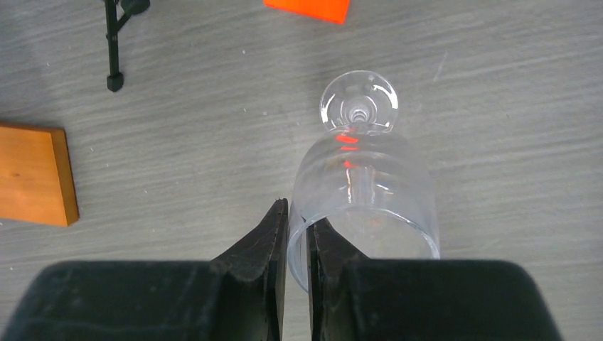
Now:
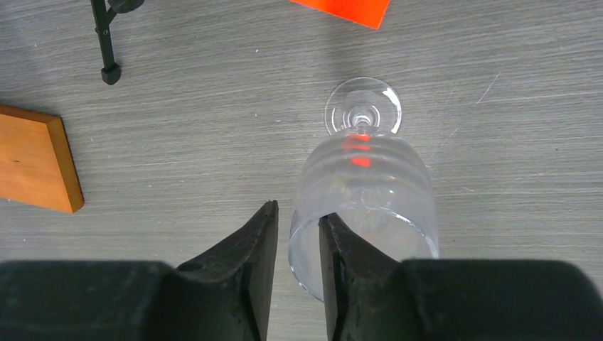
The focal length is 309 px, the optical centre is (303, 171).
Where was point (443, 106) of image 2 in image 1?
[406, 86]
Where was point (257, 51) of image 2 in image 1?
[243, 52]
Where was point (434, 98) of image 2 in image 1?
[397, 79]
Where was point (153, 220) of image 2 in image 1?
[147, 229]
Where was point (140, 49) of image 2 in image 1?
[142, 59]
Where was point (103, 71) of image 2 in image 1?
[109, 78]
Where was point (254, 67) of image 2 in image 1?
[241, 67]
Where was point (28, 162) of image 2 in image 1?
[28, 175]
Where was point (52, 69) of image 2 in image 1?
[61, 85]
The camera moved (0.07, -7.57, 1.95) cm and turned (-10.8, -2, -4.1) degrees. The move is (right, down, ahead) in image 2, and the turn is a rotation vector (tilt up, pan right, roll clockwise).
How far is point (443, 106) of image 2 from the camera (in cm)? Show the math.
Match in image 1: (406, 86)
Lens distortion: small
Corrected for the turn = (406, 86) rotated by (10.8, 2, 4.1) degrees = (435, 26)
Parallax in y = 26 - 106 = -80 px
Pixels from centre = 26 - 171 = -145 px
Depth = (focal length * move down - pixels from centre * move ahead) / parallax = (309 * (-7.57) - (-145) * 1.95) / (-80) = (-2339.13 - (-282.75)) / (-80) = -2056.38 / (-80) = 25.7 cm
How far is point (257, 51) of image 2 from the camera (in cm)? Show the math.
Match in image 1: (243, 52)
Lens distortion: small
Corrected for the turn = (243, 52) rotated by (10.8, 2, 4.1) degrees = (260, -24)
Parallax in y = -24 - 51 = -75 px
Pixels from centre = -24 - 171 = -195 px
Depth = (focal length * move down - pixels from centre * move ahead) / parallax = (309 * (-7.57) - (-195) * 1.95) / (-75) = (-2339.13 - (-380.25)) / (-75) = -1958.88 / (-75) = 26.1 cm
